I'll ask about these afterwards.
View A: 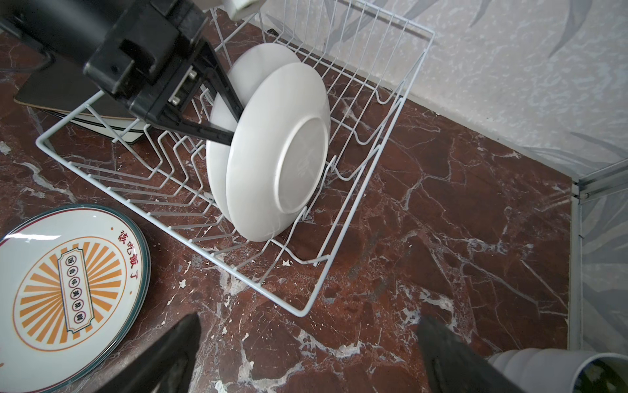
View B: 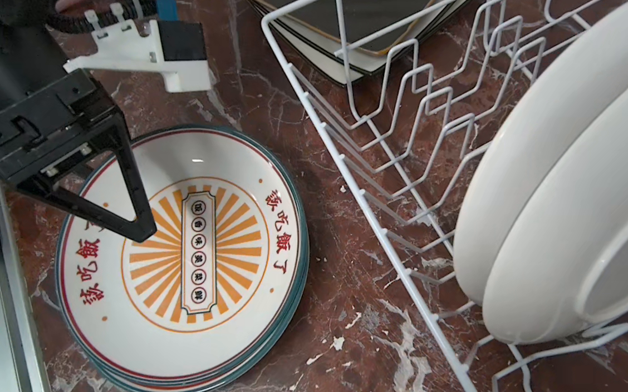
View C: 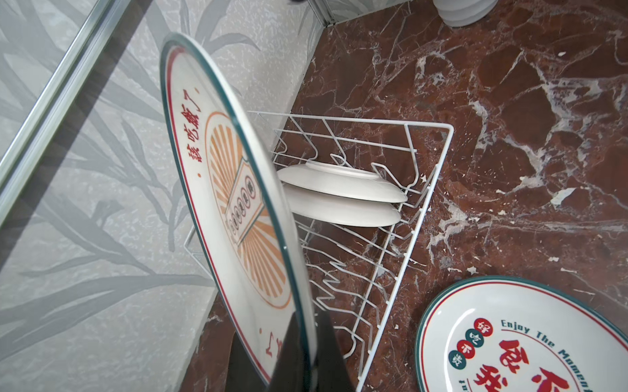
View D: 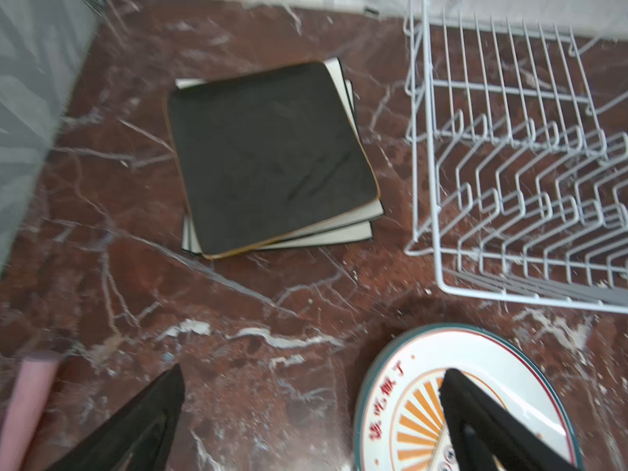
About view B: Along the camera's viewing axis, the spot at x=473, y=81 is three hundred seventy millimetres out.
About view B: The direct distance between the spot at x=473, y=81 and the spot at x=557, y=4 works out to one hundred thirty-two millimetres.
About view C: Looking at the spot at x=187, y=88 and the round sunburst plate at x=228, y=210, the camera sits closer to the spot at x=187, y=88.
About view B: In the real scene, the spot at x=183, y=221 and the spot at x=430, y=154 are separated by two hundred thirty millimetres, point to point.
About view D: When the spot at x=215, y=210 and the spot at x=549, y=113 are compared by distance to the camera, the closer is the spot at x=215, y=210.
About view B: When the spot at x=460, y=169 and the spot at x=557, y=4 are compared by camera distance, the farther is the spot at x=557, y=4.
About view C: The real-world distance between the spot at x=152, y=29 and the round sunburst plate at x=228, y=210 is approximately four hundred sixty-seven millimetres.
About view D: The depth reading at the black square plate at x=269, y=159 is three hundred millimetres.
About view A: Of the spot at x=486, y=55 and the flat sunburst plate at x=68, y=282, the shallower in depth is the flat sunburst plate at x=68, y=282.
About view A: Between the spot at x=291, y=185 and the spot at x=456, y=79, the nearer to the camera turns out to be the spot at x=291, y=185.
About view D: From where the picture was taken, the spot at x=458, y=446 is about eighty-four millimetres away.
